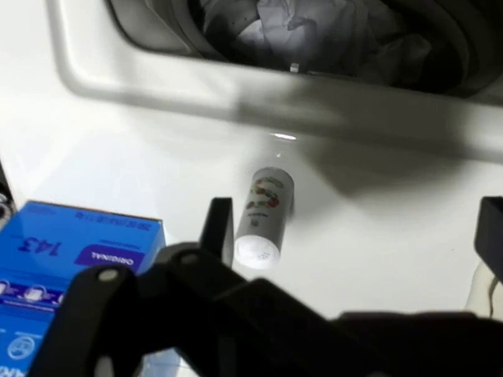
For the container, the width is 4 cm.
The range from the camera to the container is 38 cm.
